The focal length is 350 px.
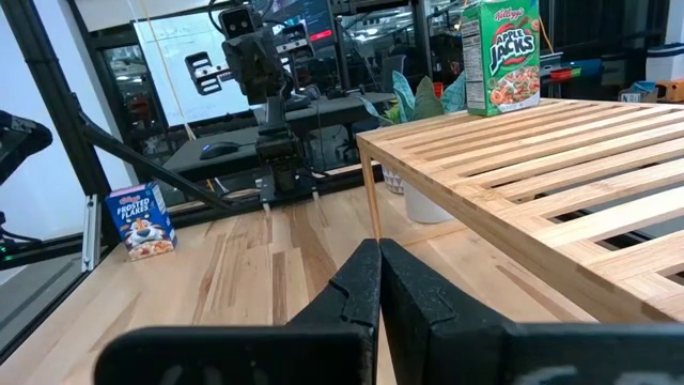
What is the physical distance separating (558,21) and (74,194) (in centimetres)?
488.0

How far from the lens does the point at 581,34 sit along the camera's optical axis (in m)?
3.894

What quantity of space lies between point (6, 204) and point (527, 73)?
3.022 m

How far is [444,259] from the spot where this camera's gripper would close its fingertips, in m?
0.367

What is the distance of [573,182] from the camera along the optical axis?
204 mm

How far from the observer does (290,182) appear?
756 mm

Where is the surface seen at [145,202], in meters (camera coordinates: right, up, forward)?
(-0.346, -0.017, 0.587)

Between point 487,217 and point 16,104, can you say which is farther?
point 16,104

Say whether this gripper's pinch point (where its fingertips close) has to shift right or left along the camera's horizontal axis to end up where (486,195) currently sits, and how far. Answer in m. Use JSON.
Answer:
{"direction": "right", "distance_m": 0.070}

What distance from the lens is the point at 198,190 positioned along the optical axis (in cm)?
74.1

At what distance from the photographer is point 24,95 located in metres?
2.267

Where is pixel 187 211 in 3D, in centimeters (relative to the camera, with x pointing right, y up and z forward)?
(-35.7, -4.1, 76.3)

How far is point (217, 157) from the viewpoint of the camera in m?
1.113

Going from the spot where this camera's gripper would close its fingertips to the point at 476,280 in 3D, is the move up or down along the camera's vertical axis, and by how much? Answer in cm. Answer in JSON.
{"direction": "down", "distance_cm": 8.3}

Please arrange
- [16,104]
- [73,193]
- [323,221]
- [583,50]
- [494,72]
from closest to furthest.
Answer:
[494,72] → [323,221] → [16,104] → [73,193] → [583,50]

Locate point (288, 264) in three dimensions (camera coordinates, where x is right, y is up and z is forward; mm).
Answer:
(-90, -106, 509)

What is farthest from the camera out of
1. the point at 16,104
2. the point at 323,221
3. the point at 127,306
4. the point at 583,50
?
the point at 583,50

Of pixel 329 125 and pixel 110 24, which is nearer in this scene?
pixel 329 125

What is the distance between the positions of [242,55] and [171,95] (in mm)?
3423

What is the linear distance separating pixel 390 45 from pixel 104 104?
271.4 cm

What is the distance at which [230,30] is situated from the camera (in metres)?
0.529

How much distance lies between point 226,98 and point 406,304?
147.05 inches

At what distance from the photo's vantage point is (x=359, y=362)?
0.115 feet

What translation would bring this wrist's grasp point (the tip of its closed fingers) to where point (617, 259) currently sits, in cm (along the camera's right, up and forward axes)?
(8.8, -0.6, 1.8)

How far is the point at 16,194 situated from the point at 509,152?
9.974 ft

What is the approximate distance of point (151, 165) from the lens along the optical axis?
2.313ft
